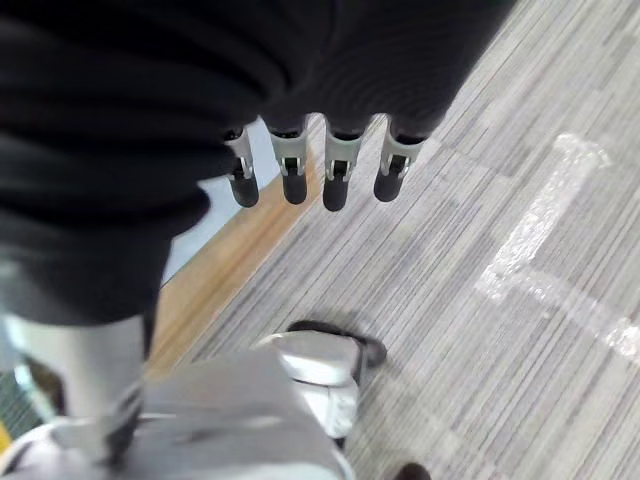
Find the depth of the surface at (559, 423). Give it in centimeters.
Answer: Around 47.0 cm.
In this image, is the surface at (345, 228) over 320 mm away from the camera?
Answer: Yep.
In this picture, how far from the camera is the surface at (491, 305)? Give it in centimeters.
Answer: Approximately 52.7 cm.
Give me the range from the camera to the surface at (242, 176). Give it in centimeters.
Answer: The depth is 16.5 cm.
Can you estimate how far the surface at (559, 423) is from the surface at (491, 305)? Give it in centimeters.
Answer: About 19.1 cm.
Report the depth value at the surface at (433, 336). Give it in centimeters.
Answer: Close to 53.4 cm.
